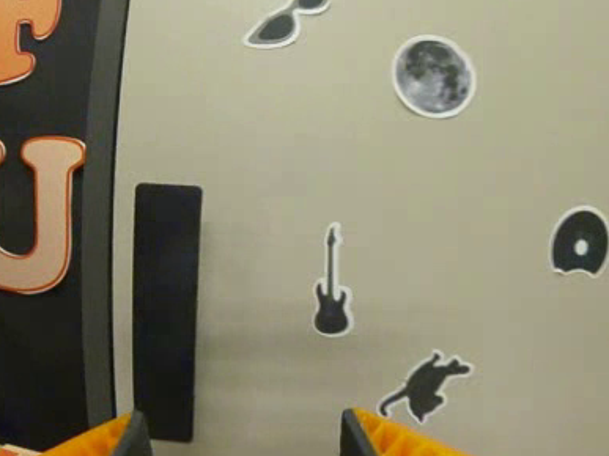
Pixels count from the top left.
Question: Camera distance of pixel [44, 227] in centimetres? Roughly is fine. Number only.
Answer: 69

Question: Measure how far pixel [41, 411] and pixel [44, 227] are from each other. Use centimetres. Roughly is fine. Number only.
Answer: 36

Question: What's the camera depth reading for pixel [41, 411] in centimetres? Roughly is fine. Number only.
Answer: 73

Question: distance from camera to pixel [18, 137] in centimetres? Roughly is fine. Number only.
Answer: 68

